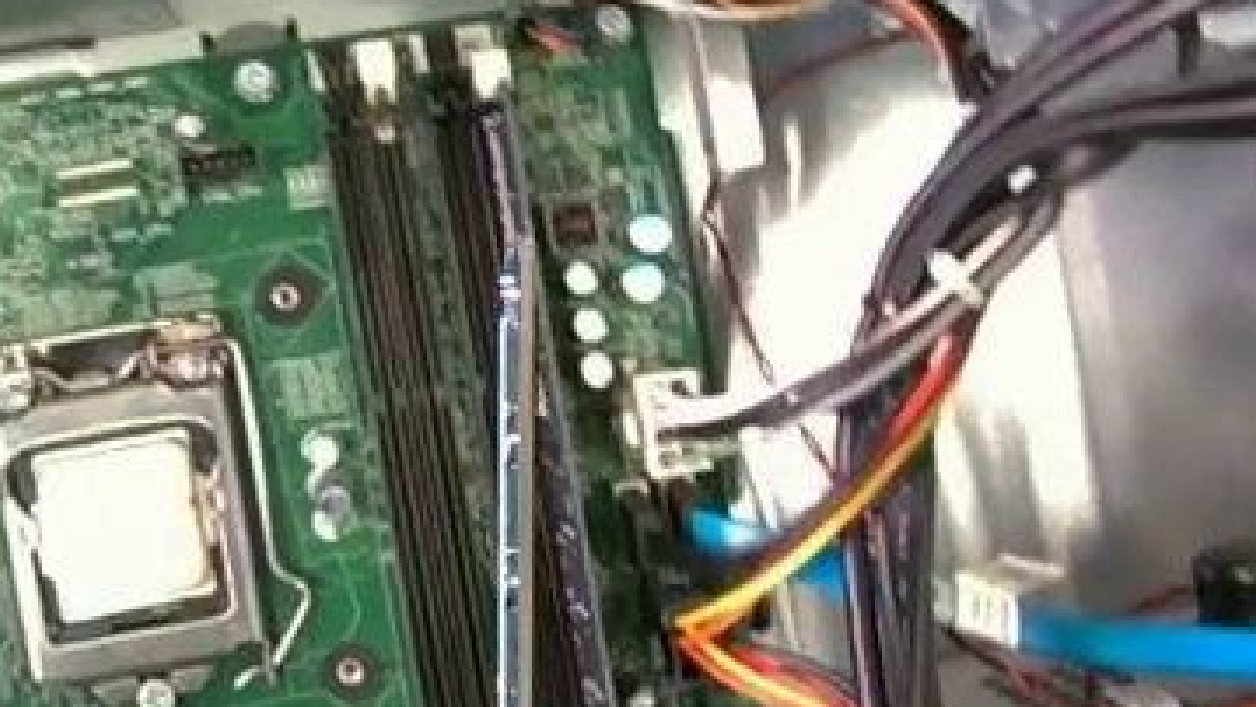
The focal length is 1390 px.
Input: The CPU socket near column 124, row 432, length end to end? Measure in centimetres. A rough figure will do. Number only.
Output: 7
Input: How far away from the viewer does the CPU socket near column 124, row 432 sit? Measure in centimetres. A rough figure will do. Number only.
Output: 27
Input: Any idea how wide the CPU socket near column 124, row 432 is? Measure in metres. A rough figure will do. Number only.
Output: 0.05
